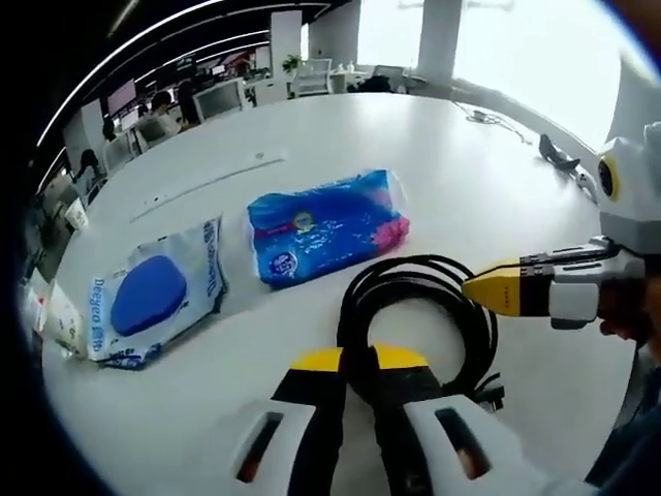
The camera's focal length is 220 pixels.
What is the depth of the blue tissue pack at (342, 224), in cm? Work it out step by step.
True size ≈ 13.2 cm
Edges: (251, 247), (399, 210)
Size in pixels = √((399 - 251)² + (247 - 210)²) = 153 px
Depth = focal length · true size / size in pixels = 220 · 13.2 / 153 = 19.0 cm
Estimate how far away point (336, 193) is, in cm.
19.0
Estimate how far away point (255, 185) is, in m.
0.253
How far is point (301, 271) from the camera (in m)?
0.163
